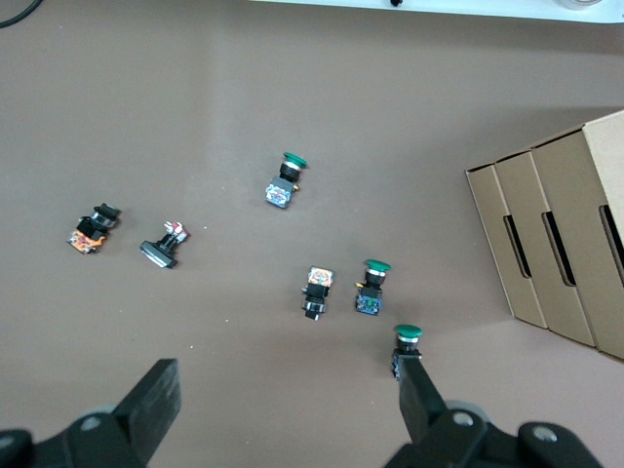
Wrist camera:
gripper aim correction toward the cardboard boxes seen at <560, 239> - Right 28.9 centimetres and up 2.5 centimetres
measured depth of the cardboard boxes seen at <560, 239> - 42.0 centimetres
